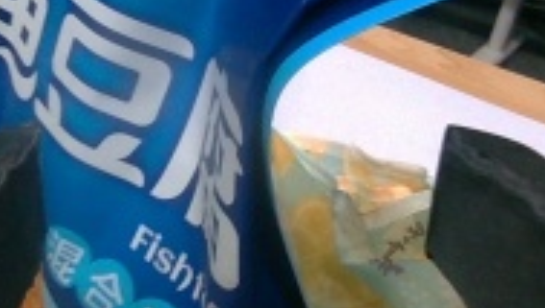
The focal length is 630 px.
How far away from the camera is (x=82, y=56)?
13.4 cm

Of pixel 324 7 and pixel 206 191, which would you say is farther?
pixel 206 191

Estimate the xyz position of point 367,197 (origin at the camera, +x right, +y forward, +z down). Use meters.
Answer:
(0.035, 0.250, 0.016)

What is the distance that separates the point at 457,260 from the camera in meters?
0.100

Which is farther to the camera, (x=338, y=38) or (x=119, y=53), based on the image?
(x=119, y=53)

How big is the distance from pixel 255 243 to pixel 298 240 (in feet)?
0.481

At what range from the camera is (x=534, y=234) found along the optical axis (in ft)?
0.271

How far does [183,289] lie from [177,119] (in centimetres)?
3.6

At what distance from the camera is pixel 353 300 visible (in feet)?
0.754

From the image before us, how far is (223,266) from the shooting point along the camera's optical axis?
11.3 centimetres

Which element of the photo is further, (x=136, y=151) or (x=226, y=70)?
(x=136, y=151)

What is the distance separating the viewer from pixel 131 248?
137 millimetres

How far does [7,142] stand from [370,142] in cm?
29.5

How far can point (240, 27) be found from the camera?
0.107 metres

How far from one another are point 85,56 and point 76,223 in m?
0.039

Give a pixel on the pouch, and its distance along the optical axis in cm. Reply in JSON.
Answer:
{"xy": [142, 151], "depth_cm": 13.3}

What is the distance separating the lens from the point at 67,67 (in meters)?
0.136

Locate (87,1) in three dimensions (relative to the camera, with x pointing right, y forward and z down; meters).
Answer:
(-0.040, 0.131, -0.033)
